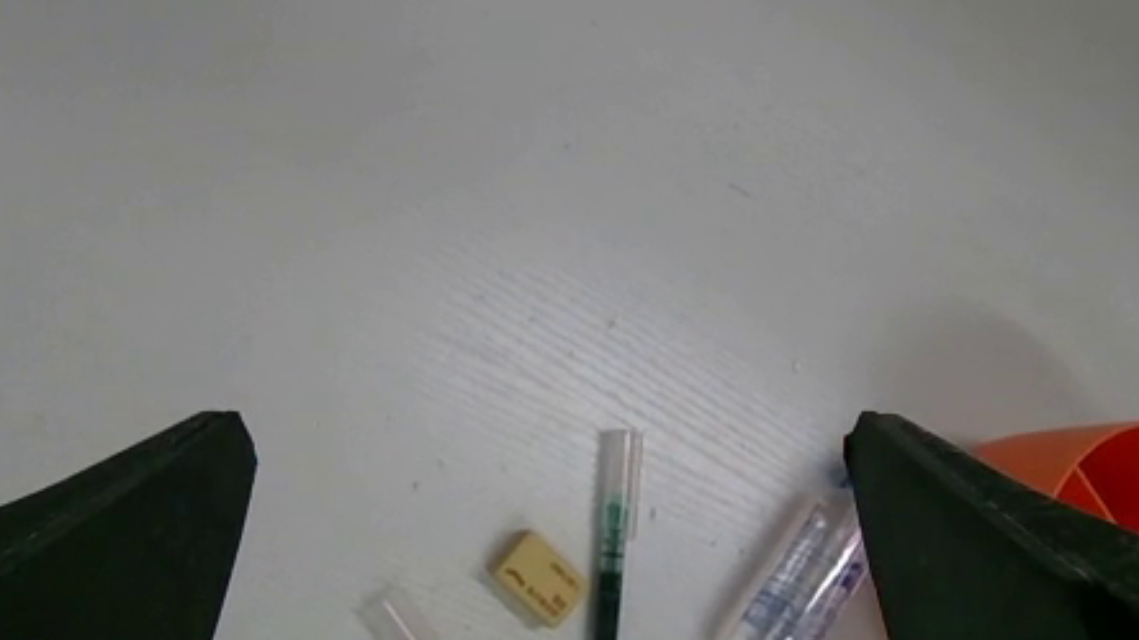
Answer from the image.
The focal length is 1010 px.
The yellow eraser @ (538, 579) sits 373 millimeters from the camera.
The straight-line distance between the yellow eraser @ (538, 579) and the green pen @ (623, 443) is 65 millimeters.
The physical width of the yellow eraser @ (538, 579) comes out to 32 millimeters.
